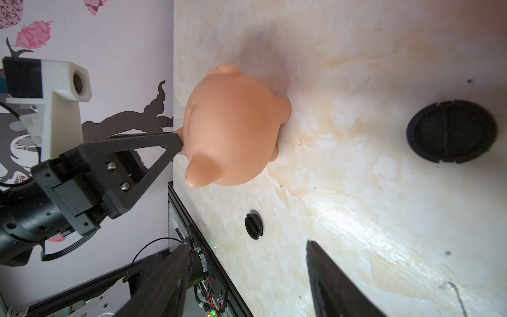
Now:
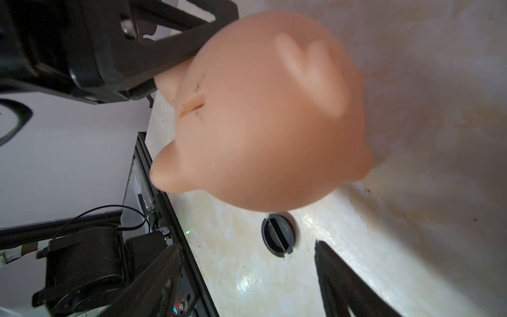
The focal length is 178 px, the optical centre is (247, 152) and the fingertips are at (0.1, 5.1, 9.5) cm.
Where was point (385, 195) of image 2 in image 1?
[287, 186]
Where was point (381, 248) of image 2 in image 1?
[293, 215]
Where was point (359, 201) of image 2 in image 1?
[279, 193]
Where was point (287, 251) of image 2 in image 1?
[259, 234]
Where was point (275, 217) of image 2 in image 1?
[250, 216]
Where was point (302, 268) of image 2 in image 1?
[269, 242]
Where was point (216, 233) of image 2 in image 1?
[227, 239]
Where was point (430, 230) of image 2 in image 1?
[304, 199]
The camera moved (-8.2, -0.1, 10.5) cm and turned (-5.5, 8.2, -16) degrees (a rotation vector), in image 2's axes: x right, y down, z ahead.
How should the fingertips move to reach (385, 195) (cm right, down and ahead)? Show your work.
Same point in image 1: (287, 186)
Lens distortion: small
Without the rotation = (287, 186) rotated by (5.5, -8.2, 16) degrees = (253, 174)
Disparity in x = 253 - 385 = -132 px
Pixels from centre = 253 - 247 = 6 px
Depth = (focal length × move right - pixels from centre × move ahead) / disparity = (178 × (-8.2) - 6 × 10.5) / (-132) = (-1459.6 - 63) / (-132) = -1522.6 / (-132) = 11.5 cm
Right of the camera ≈ 9.0 cm
Down from the camera ≈ 2.6 cm
From the fingertips = (right, down, depth) - fingertips = (9.0, 2.6, 11.5) - (0.1, 5.1, 9.5) = (8.9, -2.5, 2.0) cm
Is that point where the fingertips would close? no
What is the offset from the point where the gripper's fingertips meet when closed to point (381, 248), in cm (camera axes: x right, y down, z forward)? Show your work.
Same point in image 1: (293, 215)
Lens distortion: small
Without the rotation = (293, 215) rotated by (5.5, -8.2, 16) degrees = (250, 202)
Disparity in x = 250 - 381 = -131 px
Pixels from centre = 250 - 247 = 3 px
Depth = (focal length × move right - pixels from centre × move ahead) / disparity = (178 × (-8.2) - 3 × 10.5) / (-131) = (-1459.6 - 31.5) / (-131) = -1491.1 / (-131) = 11.4 cm
Right of the camera ≈ 8.7 cm
Down from the camera ≈ 5.7 cm
From the fingertips = (right, down, depth) - fingertips = (8.7, 5.7, 11.4) - (0.1, 5.1, 9.5) = (8.6, 0.6, 1.9) cm
Is that point where the fingertips would close? no
